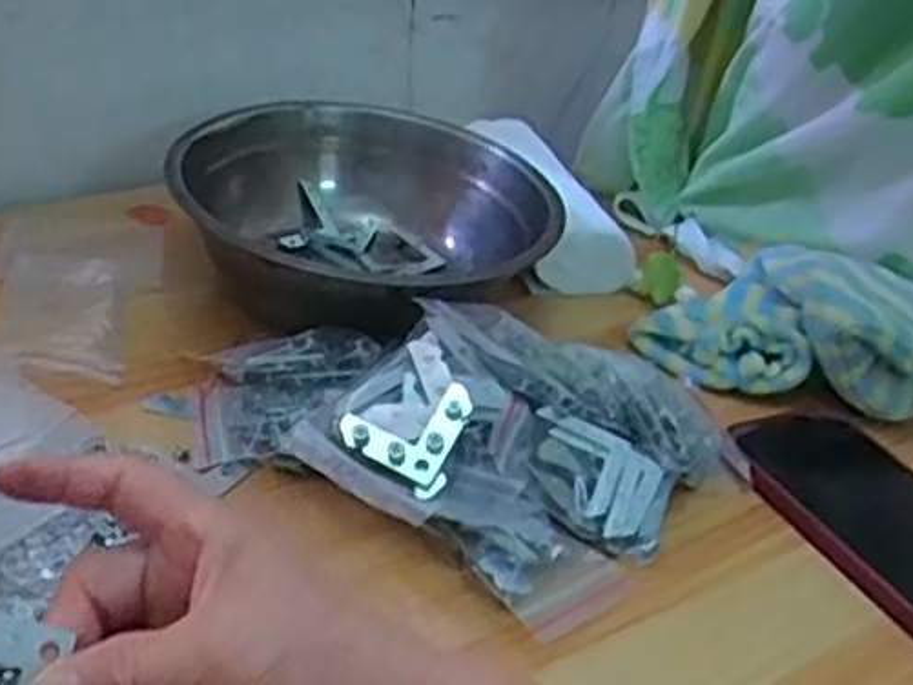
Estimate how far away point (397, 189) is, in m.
0.564
